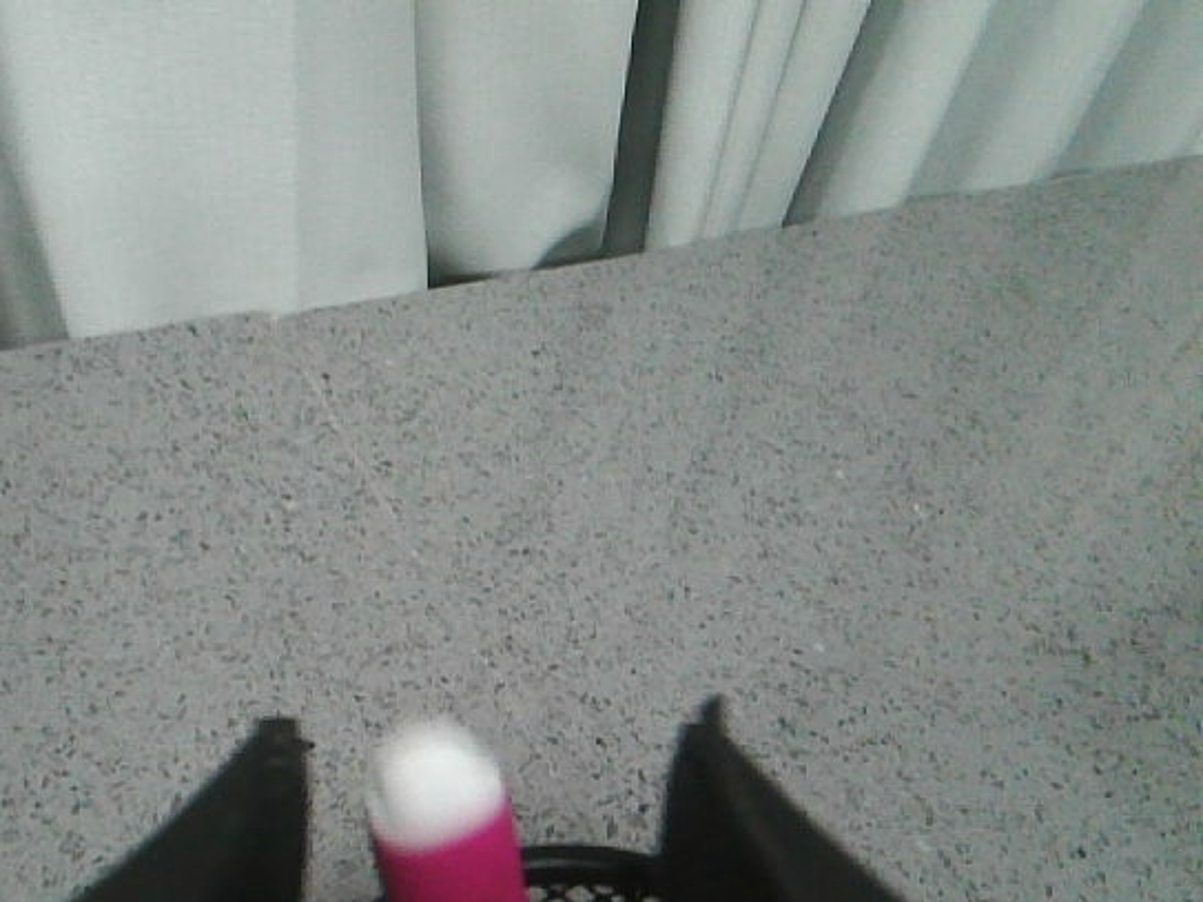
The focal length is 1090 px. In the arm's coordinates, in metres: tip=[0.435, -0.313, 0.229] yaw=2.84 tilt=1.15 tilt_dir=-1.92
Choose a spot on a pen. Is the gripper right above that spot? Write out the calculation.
Pen: at (457, 898)
Spot straight below the gripper: (490, 800)
Error right in the picture ~ -0.003 m
Error up in the picture ~ -0.008 m
Picture right, in the arm's axes = (cos(yaw), sin(yaw)) = (cos(2.84), sin(2.84)) = (-0.955, 0.297)
Picture up, in the arm's axes = (-sin(yaw), cos(yaw)) = (-0.297, -0.955)
Move = error right * picture right + error up * picture up = -0.003 * (-0.955, 0.297) + (-0.008) * (-0.297, -0.955) = (0.005, 0.007) m
Goal = tip + move = (0.435, -0.313) + (0.005, 0.007) = (0.440, -0.306) m
Distance to move = sqrt(0.005**2 + 0.007**2) = 0.009 m
Lined up (within 0.02 m)? 0.009 < 0.02, so yes
